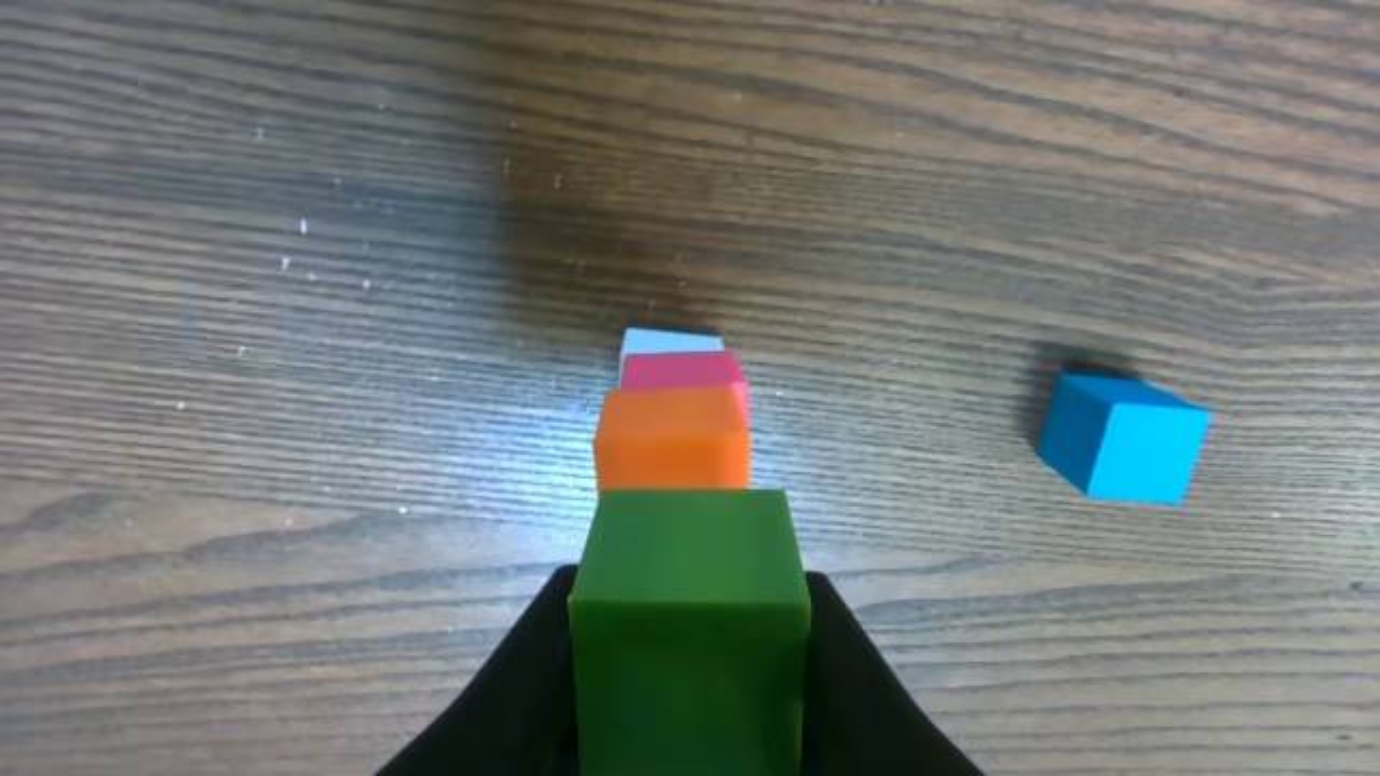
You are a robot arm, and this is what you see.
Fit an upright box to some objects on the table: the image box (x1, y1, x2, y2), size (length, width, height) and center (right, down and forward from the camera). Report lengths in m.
1. blue cube: [1039, 375, 1212, 504], [0.030, 0.028, 0.027], [0.114, 0.011, 0.191] m

